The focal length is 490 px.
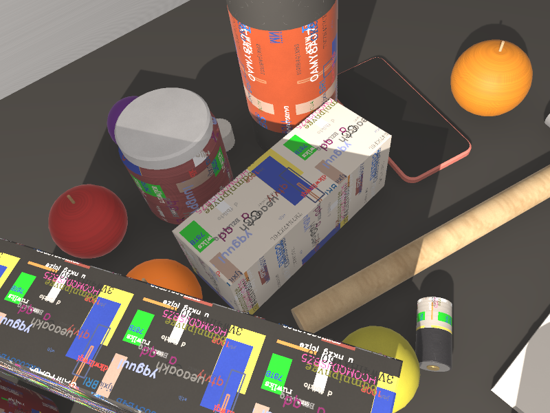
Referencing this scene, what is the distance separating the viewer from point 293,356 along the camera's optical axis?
19.7 cm

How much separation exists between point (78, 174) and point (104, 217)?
0.121 meters

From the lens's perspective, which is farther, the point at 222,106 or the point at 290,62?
the point at 222,106

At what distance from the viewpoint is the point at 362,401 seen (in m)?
0.186

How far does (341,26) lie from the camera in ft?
1.960

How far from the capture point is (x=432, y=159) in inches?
18.42

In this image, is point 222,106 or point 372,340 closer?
point 372,340

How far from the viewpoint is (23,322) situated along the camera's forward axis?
0.218 meters

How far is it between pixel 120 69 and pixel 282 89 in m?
0.272

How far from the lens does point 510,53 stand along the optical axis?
0.451 m

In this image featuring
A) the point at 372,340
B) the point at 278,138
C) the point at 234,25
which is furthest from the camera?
the point at 278,138

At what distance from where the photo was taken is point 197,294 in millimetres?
384

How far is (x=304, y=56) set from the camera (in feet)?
1.276

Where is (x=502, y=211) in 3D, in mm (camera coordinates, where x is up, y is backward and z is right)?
(-4, -413, 191)

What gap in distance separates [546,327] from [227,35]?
468 millimetres

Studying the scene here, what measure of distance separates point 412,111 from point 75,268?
381 mm

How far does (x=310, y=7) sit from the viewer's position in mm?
355

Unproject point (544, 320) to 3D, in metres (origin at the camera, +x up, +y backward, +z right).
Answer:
(-0.088, -0.379, 0.208)

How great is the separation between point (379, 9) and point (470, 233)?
0.334 meters

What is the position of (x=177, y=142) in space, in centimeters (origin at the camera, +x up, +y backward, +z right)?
(5.1, -38.9, -7.7)

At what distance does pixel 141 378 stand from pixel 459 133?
0.393m

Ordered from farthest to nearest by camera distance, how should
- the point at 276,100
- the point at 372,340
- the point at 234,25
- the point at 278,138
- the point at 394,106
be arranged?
the point at 394,106 → the point at 278,138 → the point at 276,100 → the point at 234,25 → the point at 372,340
